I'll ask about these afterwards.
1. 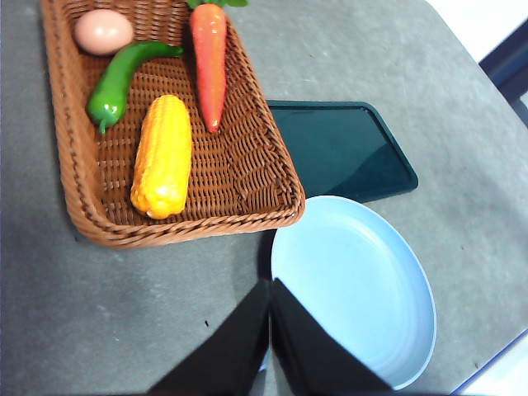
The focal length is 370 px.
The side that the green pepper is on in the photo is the left.
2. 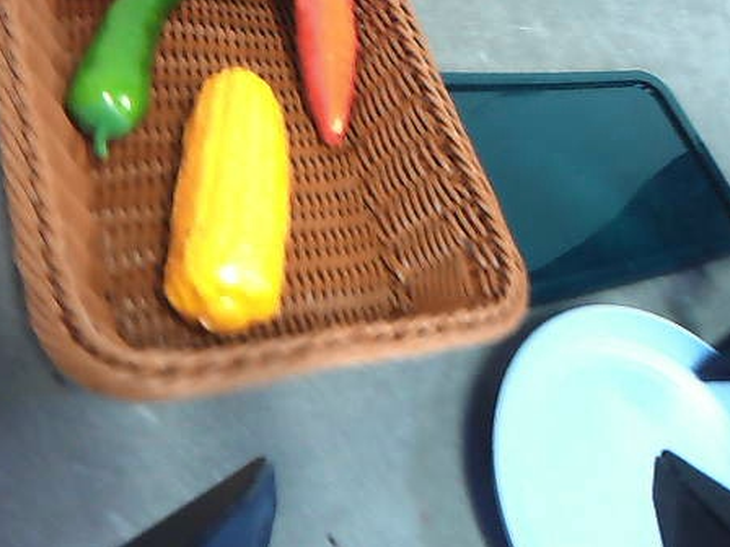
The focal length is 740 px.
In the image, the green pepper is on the left.
